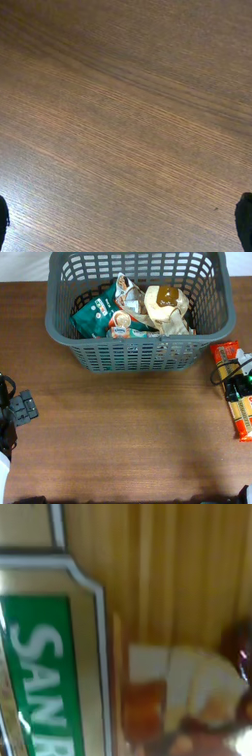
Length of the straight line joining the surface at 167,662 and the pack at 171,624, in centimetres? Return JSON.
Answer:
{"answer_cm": 0.8}
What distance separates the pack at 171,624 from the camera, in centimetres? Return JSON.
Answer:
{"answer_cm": 5.8}
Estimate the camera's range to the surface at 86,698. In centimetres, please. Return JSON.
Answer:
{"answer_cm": 6.4}
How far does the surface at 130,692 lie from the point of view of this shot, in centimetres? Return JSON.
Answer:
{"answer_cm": 6.3}
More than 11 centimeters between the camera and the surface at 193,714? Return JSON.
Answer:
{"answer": false}
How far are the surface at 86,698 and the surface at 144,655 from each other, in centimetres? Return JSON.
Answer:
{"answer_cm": 1.4}
